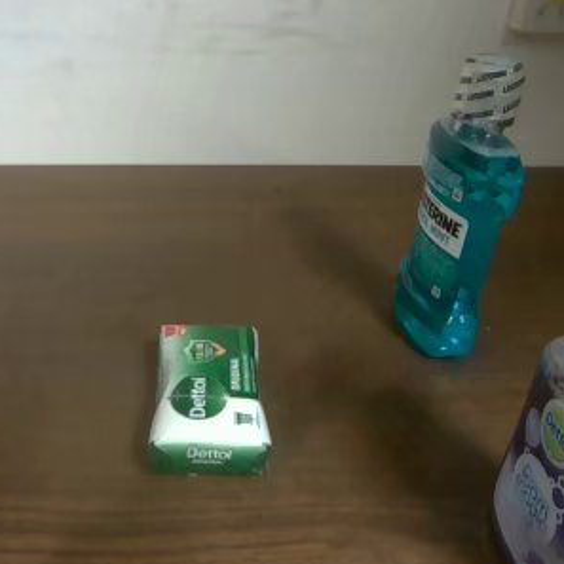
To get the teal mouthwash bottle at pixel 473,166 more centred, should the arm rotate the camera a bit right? Yes.
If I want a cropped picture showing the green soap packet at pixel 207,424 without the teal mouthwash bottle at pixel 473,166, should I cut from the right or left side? Right.
